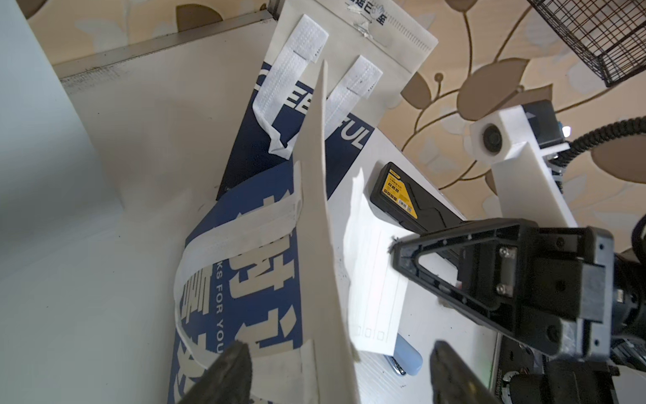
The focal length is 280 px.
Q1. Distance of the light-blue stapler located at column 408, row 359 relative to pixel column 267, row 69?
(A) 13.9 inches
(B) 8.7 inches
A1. (A)

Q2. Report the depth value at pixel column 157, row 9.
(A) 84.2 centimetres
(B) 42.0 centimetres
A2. (B)

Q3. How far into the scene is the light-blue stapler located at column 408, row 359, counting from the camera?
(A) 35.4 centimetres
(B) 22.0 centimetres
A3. (A)

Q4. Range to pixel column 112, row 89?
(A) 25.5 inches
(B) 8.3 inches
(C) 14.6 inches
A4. (C)

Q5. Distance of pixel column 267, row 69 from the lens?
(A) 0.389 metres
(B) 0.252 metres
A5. (B)

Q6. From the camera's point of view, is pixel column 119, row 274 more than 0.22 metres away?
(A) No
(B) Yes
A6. (B)

